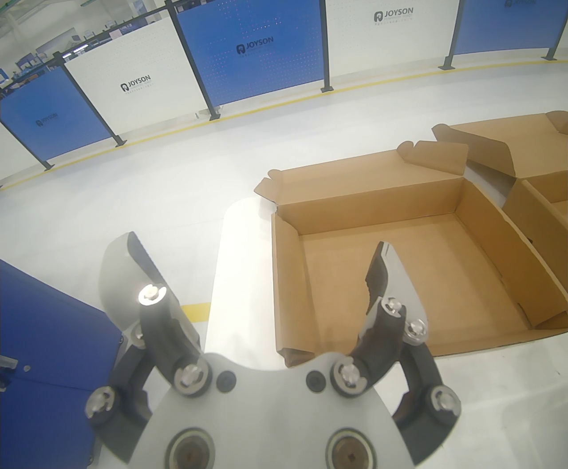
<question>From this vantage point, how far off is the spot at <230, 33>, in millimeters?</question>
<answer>2159</answer>
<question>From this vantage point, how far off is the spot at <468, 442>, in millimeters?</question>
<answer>190</answer>
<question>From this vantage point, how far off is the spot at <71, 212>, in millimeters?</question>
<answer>2188</answer>
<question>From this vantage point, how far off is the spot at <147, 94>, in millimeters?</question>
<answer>2659</answer>
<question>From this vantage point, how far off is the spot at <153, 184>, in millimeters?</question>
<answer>2152</answer>
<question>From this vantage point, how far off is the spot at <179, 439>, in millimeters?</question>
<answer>48</answer>
